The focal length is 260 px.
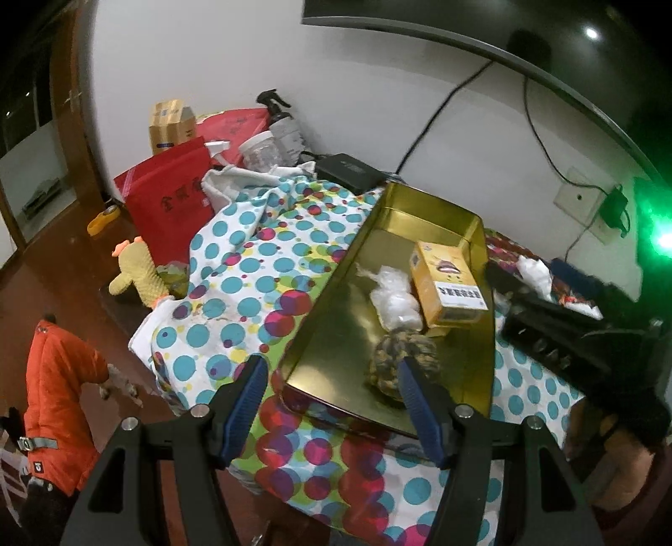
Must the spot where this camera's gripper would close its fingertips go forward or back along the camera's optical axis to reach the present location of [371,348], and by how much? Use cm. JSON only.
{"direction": "forward", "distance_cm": 10.0}

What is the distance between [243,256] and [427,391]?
0.260 m

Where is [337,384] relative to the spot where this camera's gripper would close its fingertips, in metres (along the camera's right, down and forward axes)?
(0.005, 0.044, 0.073)

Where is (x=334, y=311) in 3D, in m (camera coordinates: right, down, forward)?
(0.003, 0.021, 0.249)

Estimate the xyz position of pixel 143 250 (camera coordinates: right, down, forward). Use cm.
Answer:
(-36.0, -7.4, 39.2)

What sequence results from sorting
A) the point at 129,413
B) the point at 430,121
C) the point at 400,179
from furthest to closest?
the point at 129,413 → the point at 400,179 → the point at 430,121

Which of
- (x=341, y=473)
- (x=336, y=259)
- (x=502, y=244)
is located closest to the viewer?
(x=341, y=473)

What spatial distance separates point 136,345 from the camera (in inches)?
13.04

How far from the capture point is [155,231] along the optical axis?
29.6cm

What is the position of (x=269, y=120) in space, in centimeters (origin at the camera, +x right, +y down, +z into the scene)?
(-12.5, -34.3, 43.0)

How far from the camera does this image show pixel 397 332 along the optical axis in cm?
18.2

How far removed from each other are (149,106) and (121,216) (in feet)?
3.507

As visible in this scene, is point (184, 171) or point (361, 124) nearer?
point (184, 171)

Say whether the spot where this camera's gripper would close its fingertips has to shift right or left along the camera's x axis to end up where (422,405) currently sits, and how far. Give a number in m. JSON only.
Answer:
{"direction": "right", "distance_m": 0.032}

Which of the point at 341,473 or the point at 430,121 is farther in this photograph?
the point at 430,121

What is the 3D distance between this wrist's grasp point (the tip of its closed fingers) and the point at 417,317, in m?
0.108

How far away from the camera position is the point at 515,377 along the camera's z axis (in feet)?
0.731

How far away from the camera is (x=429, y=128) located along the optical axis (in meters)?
0.371

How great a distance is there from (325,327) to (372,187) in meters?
0.300

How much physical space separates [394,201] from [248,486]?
1.605ft

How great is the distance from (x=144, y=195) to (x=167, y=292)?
176mm

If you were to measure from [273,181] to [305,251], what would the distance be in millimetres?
172

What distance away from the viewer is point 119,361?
2.370ft

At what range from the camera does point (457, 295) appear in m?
0.200

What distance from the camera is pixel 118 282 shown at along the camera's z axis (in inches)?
14.27

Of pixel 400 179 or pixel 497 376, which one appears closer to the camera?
pixel 497 376

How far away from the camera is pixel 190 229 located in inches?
13.59
